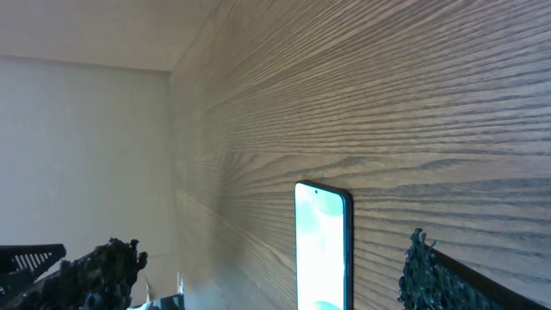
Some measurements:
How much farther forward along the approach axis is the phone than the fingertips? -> 13.5 cm
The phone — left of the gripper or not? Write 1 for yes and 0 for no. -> 0
